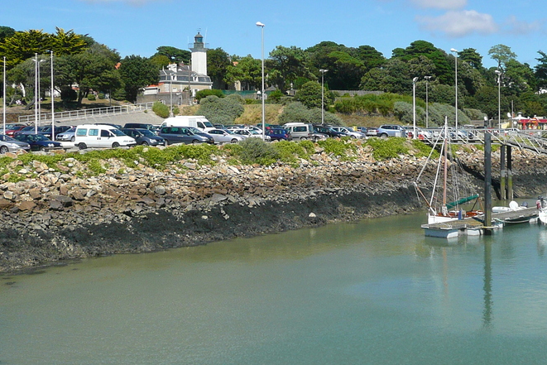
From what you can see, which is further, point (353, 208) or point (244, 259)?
point (353, 208)

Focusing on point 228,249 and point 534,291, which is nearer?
point 534,291

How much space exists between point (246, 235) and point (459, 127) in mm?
31154

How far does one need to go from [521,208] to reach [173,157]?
1981cm

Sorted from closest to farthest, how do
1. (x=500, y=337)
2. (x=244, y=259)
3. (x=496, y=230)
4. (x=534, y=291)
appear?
1. (x=500, y=337)
2. (x=534, y=291)
3. (x=244, y=259)
4. (x=496, y=230)

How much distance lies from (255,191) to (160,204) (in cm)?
618

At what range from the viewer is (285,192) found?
3835 centimetres

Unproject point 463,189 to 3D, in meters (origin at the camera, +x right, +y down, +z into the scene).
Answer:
(13.13, 0.53, 46.65)

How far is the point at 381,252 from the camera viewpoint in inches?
1199

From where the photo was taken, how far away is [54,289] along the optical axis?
23973 mm

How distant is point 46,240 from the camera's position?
2817 centimetres

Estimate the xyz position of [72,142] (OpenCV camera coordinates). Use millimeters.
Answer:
(-13030, -2622, 45807)

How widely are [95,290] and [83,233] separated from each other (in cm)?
588

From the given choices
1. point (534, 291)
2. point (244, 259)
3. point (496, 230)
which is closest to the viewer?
point (534, 291)

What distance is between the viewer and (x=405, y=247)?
31.4 meters

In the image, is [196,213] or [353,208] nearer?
[196,213]

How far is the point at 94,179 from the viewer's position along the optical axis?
1302 inches

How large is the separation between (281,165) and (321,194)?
11.2 feet

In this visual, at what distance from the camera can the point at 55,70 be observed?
80.2 metres

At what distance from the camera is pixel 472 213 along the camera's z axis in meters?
36.2

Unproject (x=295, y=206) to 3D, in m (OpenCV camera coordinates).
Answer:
(1.19, 1.28, 37.03)

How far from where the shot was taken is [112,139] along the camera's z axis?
44.8 m

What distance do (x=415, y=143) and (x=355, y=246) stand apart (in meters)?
21.8
